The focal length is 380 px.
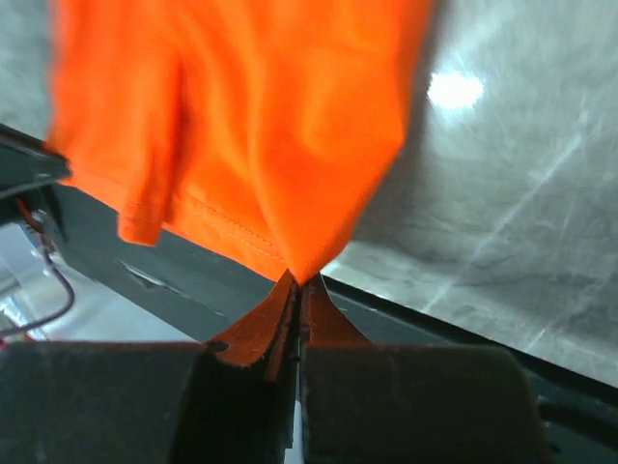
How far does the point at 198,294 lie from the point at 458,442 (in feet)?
0.881

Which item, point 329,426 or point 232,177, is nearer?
point 329,426

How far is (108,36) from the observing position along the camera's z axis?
0.595ft

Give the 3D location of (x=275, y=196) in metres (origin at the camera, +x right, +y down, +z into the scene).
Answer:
(-0.014, -0.012, 0.134)

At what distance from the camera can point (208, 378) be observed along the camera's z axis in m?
0.038

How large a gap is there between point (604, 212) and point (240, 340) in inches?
4.22

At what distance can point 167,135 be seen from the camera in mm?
172

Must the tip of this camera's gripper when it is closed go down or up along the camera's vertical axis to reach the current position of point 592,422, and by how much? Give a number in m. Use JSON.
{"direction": "down", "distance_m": 0.054}

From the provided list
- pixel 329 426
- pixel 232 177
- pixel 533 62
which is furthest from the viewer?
pixel 232 177

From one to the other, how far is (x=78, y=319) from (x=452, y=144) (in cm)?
54.8

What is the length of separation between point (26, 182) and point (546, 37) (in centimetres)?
26.6

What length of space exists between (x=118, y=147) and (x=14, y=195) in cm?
29.2

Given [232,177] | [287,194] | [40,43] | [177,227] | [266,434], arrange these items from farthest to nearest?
1. [40,43]
2. [177,227]
3. [232,177]
4. [287,194]
5. [266,434]

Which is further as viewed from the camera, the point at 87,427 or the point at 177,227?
the point at 177,227

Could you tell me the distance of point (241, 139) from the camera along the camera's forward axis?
15.4cm

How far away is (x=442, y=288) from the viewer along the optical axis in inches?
6.10

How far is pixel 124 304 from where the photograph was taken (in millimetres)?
394

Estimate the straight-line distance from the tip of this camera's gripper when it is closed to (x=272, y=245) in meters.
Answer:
0.018

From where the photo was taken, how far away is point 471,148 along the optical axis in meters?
0.121

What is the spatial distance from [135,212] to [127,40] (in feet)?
0.261

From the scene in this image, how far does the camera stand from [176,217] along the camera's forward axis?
0.183 m

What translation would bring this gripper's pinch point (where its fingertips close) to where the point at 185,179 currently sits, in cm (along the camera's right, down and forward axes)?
(-5.5, -4.2, 2.6)

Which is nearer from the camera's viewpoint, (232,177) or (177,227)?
(232,177)

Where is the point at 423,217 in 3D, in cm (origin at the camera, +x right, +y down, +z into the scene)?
(4.0, -0.5, 14.4)

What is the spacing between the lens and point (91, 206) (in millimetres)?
315

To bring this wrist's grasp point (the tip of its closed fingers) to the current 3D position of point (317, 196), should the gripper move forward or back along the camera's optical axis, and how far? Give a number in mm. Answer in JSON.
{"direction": "back", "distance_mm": 18}

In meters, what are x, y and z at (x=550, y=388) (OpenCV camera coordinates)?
(0.092, 0.062, 0.148)
